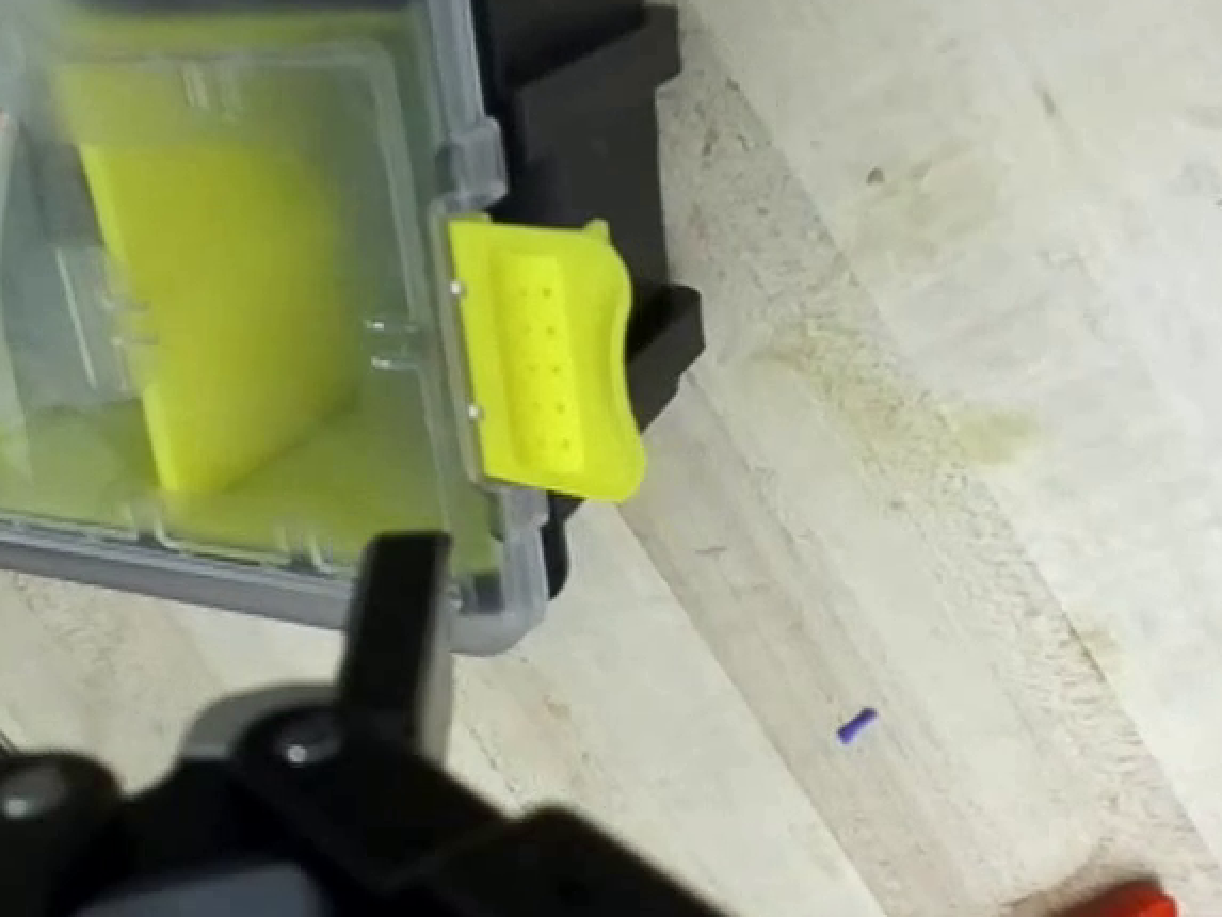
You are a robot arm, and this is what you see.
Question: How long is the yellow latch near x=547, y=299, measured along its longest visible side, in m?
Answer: ~0.046 m

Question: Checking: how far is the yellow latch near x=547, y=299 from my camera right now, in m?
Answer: ~0.258 m

